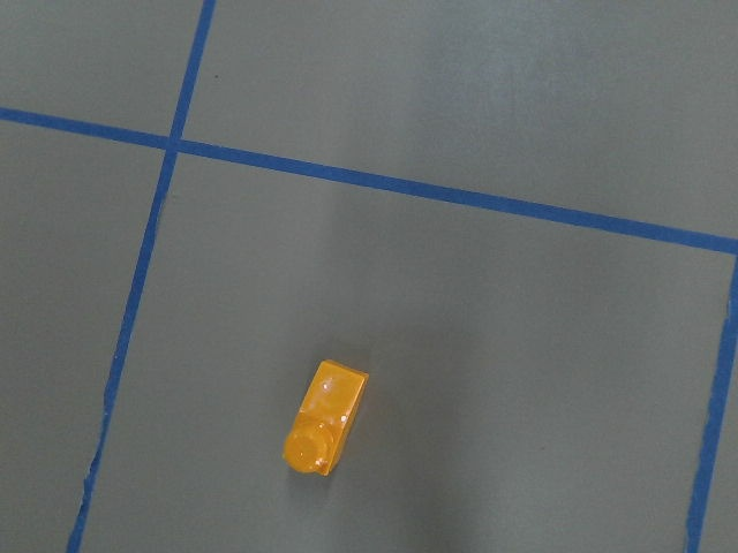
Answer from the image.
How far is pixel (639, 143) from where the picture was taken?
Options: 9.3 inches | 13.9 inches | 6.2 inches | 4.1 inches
13.9 inches
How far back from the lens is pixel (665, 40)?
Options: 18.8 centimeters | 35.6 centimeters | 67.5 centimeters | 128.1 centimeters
35.6 centimeters
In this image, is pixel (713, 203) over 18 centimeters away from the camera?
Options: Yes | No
Yes
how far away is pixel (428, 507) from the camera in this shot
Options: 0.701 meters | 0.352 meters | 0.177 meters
0.352 meters
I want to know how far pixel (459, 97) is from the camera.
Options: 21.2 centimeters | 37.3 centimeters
37.3 centimeters
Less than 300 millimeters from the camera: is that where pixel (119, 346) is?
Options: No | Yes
No
